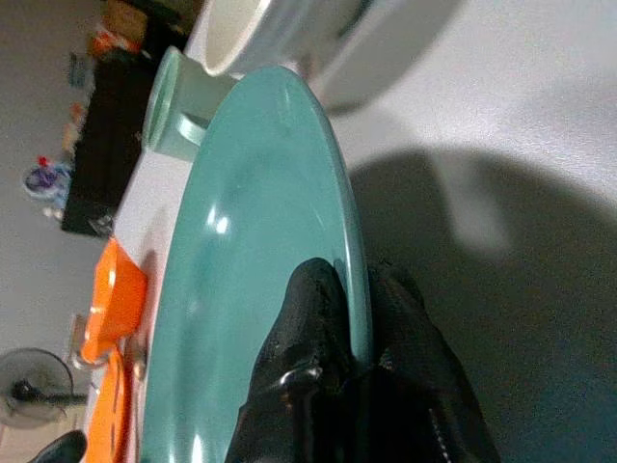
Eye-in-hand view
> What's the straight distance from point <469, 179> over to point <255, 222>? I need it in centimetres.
I'd say 9.3 cm.
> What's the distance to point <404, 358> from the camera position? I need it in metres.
Roughly 0.064 m from the viewpoint.
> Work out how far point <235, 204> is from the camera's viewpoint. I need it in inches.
7.9 in from the camera.
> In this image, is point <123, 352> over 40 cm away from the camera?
yep
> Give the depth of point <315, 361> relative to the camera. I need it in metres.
Roughly 0.061 m.
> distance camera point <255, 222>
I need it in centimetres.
Close to 18.1 cm.
